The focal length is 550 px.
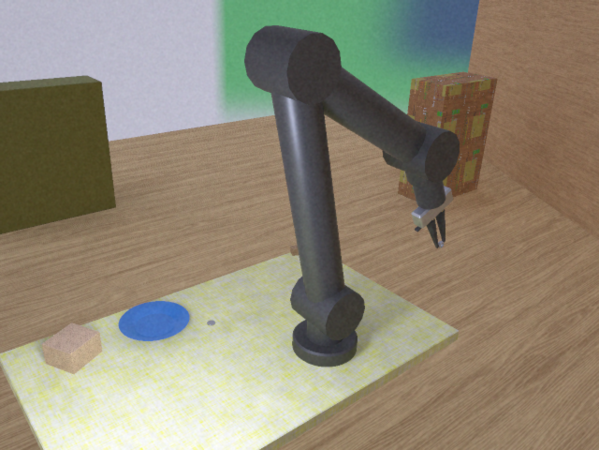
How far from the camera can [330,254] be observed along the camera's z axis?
3.463 feet

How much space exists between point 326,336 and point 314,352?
4.2 cm

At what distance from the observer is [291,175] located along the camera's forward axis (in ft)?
3.175

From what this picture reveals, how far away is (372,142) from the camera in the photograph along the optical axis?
3.469 feet

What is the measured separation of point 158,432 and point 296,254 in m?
0.725

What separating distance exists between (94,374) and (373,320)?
2.083ft

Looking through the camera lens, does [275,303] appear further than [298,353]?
Yes

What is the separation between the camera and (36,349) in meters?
1.175

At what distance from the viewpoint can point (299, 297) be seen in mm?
1154

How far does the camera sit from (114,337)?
121.9cm

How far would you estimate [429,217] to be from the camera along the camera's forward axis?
1255 millimetres

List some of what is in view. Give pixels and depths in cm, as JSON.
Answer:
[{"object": "box", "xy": [72, 348], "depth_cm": 110.1}, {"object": "plate", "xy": [153, 321], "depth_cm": 127.5}]

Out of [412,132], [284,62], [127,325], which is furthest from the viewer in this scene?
[127,325]

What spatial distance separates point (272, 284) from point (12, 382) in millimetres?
637

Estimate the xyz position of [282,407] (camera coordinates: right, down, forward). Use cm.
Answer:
(-3.3, 34.9, 104.5)

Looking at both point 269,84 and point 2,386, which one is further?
point 2,386

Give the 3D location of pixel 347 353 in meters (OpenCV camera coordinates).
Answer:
(0.102, 0.273, 1.157)

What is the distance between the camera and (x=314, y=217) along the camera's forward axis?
100.1cm
